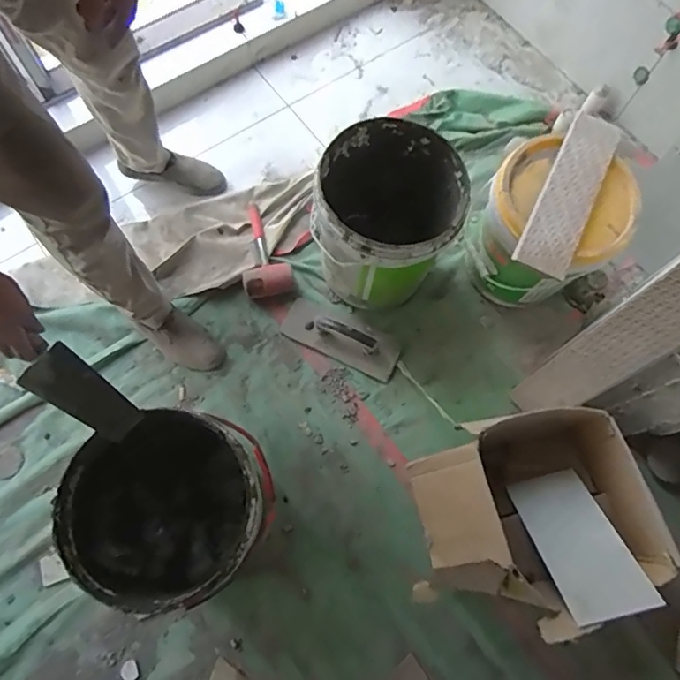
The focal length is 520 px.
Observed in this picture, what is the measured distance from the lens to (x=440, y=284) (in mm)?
1356

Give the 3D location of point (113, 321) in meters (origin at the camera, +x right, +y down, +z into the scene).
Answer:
(-0.580, -0.049, 1.332)

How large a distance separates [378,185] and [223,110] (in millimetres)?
609

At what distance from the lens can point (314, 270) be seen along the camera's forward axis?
1370 mm

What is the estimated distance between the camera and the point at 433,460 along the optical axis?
1.06 metres

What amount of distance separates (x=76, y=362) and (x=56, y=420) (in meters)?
0.56

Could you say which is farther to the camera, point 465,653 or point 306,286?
point 306,286

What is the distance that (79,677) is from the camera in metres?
1.04

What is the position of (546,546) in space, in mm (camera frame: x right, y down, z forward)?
(418, 418, 1054)

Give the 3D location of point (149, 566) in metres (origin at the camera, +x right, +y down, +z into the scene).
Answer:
(-0.318, 0.379, 0.870)

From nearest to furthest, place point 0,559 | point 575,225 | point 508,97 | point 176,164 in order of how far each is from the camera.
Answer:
1. point 575,225
2. point 0,559
3. point 176,164
4. point 508,97

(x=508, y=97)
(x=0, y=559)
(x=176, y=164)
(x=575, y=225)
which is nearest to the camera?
(x=575, y=225)

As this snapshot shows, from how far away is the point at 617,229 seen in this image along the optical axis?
1.07 meters

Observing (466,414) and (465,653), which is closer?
(465,653)

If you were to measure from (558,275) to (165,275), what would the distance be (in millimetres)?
931

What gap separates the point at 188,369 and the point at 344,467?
1.459ft

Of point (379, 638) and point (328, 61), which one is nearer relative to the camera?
point (379, 638)

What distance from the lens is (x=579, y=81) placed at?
5.268 feet

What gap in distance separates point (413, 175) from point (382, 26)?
2.418 ft

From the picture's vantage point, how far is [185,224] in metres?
1.42

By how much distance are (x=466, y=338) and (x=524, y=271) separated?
0.763 feet

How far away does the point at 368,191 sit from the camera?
1337mm

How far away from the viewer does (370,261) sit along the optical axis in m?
1.04
